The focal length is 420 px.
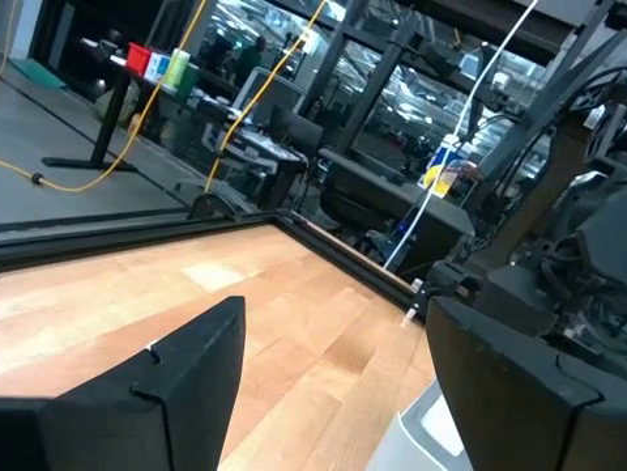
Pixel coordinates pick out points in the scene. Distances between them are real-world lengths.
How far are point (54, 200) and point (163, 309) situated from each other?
2.222m

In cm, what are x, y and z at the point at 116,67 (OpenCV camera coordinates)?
(-110.5, -94.4, 231.0)

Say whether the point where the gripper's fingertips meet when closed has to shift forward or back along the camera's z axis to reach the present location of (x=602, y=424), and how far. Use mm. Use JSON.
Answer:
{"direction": "back", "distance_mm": 58}

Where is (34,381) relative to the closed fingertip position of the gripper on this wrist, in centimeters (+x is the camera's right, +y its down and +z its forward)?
(-18.9, 7.7, 15.7)

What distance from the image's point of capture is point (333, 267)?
0.785 m

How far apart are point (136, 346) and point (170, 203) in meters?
2.835

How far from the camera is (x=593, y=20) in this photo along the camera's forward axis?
2.701 meters

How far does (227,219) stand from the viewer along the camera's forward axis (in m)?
0.689

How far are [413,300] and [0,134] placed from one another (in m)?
2.979

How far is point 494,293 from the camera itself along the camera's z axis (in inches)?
12.65

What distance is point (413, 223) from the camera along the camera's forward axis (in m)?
1.090

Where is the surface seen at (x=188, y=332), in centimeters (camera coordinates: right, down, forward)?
(-2.4, 1.9, 8.1)

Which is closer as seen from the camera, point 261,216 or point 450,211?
point 261,216

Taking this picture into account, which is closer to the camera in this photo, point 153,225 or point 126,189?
point 153,225

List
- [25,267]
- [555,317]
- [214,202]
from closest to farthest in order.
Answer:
1. [555,317]
2. [25,267]
3. [214,202]

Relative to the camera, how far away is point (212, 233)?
2.118ft

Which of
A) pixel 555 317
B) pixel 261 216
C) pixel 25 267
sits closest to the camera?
pixel 555 317

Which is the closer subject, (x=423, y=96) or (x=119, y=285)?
(x=119, y=285)

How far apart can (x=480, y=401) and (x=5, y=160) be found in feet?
9.601

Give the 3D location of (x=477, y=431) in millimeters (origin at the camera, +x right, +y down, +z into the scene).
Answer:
(31, 37, 80)

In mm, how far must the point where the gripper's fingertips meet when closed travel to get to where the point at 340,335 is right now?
462

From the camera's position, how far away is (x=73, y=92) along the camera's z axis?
14.004 ft

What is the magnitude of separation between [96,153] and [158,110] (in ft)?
3.214

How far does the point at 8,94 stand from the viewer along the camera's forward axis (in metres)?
3.346

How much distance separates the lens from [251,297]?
0.529 meters

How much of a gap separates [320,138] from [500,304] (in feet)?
6.925

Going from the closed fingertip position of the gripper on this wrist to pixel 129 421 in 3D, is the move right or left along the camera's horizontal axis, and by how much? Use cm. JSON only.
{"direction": "left", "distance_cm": 2.6}
